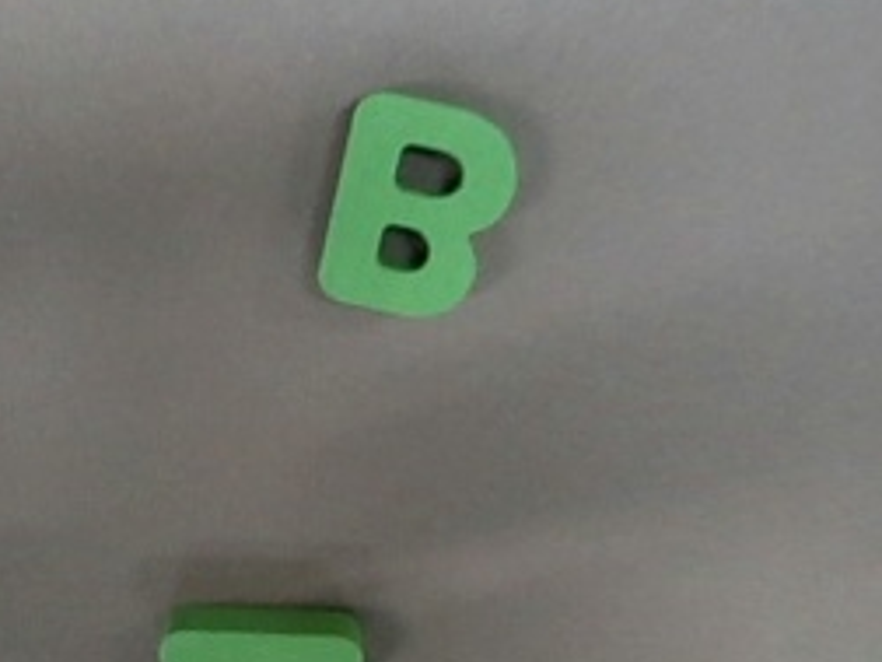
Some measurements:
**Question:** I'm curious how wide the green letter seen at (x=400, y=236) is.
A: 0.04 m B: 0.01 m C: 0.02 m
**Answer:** C

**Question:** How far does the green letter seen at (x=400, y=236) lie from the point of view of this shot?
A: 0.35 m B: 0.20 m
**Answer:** B

